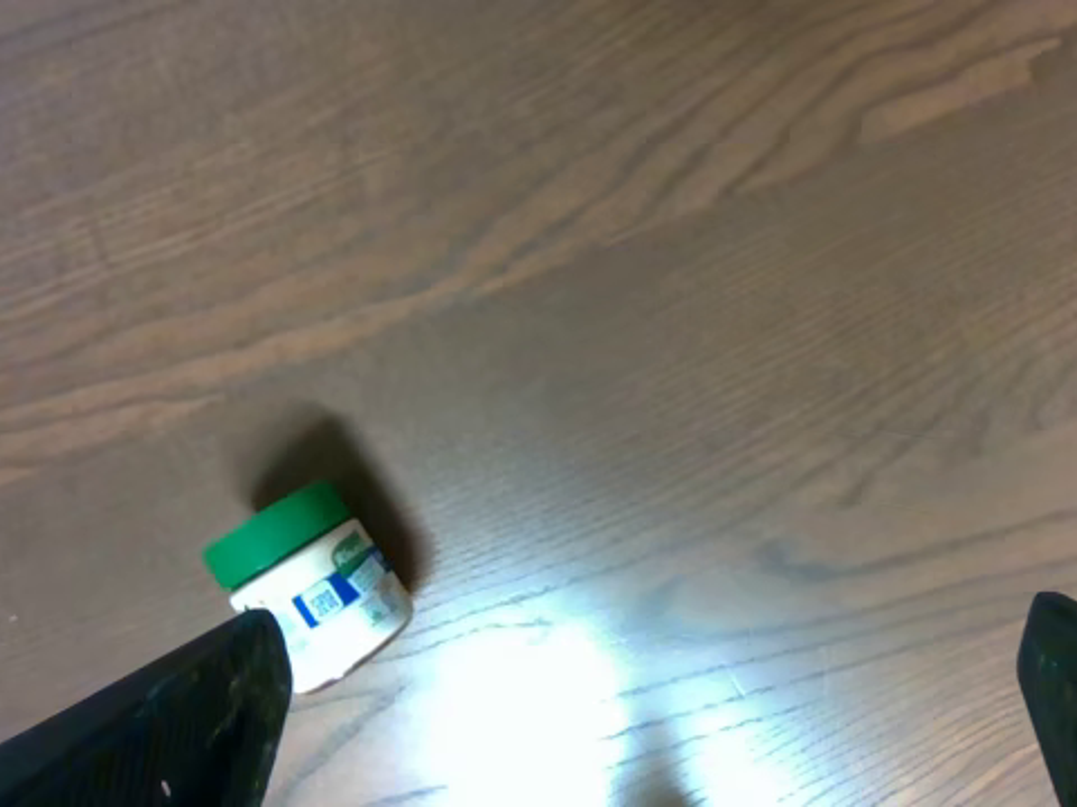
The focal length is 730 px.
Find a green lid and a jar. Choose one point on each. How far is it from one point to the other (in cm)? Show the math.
Green lid: pixel (304, 514), depth ≈ 33.9 cm
Jar: pixel (299, 568), depth ≈ 32.2 cm
Difference in the image plane ≈ 2.2 cm
Depth difference = 33.9 - 32.2 = 1.7 cm
Straight-line distance = √(difference in the image plane² + depth difference²) = √(2.2² + 1.7²) = 2.8 cm
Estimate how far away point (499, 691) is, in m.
0.400
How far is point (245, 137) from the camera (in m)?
0.376
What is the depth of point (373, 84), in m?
0.376
